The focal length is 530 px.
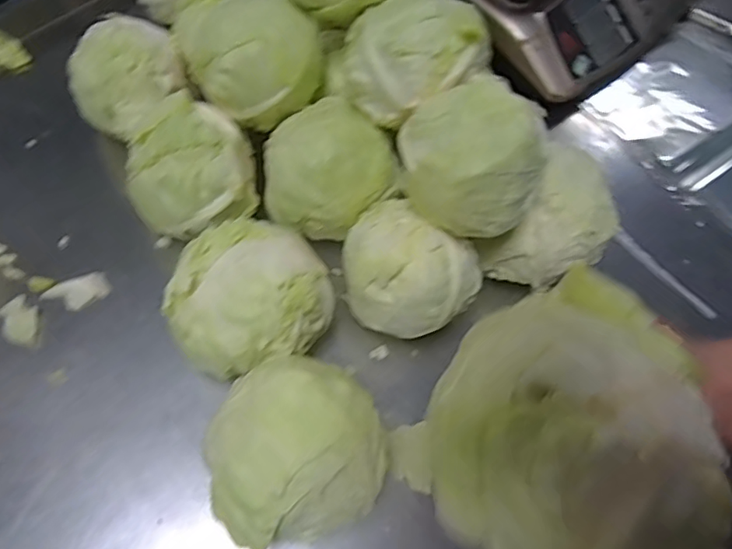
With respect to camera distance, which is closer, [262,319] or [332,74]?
[262,319]

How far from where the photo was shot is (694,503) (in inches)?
6.92

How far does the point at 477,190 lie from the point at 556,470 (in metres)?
0.25

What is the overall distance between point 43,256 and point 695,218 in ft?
2.32

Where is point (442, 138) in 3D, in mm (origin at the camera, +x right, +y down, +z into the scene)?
(56, -101, 401)

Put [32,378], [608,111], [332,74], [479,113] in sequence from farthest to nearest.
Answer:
[608,111]
[332,74]
[32,378]
[479,113]

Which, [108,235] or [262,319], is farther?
[108,235]

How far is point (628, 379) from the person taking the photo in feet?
0.59

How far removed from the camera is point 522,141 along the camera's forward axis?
0.39m

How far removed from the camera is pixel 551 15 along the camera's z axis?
66.0 centimetres

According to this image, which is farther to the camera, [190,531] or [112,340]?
[112,340]

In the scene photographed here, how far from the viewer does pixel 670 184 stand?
0.65 metres

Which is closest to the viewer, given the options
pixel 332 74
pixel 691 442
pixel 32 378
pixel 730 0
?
pixel 691 442

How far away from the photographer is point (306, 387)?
352 millimetres

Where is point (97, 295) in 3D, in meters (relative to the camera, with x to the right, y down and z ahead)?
(-0.258, 0.020, 0.494)

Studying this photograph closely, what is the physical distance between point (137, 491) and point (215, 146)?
299mm

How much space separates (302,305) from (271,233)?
0.07 meters

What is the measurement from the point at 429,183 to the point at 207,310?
0.19m

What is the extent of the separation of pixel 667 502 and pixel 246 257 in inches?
12.18

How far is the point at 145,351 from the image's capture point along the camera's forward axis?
47.5 cm

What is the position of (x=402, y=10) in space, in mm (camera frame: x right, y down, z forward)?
(29, -212, 432)

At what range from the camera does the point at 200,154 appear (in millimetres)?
463

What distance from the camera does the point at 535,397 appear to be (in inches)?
7.09
